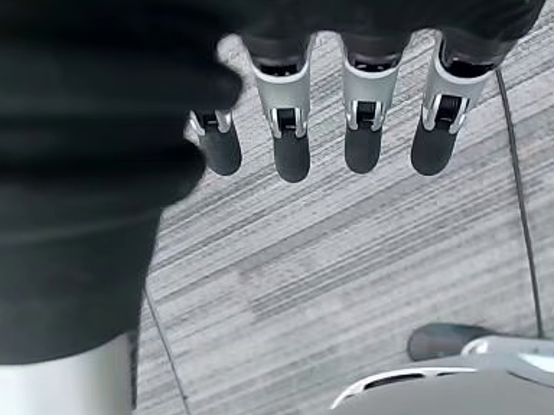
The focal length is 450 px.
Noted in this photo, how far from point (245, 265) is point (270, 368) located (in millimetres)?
152

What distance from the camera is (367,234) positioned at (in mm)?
615

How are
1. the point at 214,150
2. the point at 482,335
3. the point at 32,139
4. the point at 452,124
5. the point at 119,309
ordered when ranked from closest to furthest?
the point at 32,139 → the point at 119,309 → the point at 452,124 → the point at 214,150 → the point at 482,335

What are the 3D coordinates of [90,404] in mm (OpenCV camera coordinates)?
(-33, 35, 77)

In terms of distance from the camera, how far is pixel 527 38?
59.1 cm

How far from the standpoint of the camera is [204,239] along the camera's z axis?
686 millimetres

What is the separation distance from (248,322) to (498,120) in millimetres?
420

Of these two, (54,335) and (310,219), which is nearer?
(54,335)

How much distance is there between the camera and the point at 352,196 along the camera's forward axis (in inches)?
24.73

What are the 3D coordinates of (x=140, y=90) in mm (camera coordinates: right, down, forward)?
(-18, -15, 63)

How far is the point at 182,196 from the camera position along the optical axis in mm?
80

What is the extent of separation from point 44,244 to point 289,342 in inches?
23.51

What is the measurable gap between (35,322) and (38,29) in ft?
0.13

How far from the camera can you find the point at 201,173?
0.265ft

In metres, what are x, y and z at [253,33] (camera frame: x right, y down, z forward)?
(-0.005, -0.033, 0.095)

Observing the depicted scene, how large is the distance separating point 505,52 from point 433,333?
50.9 cm

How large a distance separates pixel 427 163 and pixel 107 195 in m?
0.15

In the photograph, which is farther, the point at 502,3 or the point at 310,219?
the point at 310,219

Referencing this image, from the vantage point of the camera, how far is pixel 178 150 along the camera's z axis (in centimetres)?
7.4

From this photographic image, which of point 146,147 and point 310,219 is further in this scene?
point 310,219

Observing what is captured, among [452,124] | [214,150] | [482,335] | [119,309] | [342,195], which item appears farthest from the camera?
[342,195]

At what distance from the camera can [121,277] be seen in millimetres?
73

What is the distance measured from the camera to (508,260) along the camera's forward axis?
0.56m
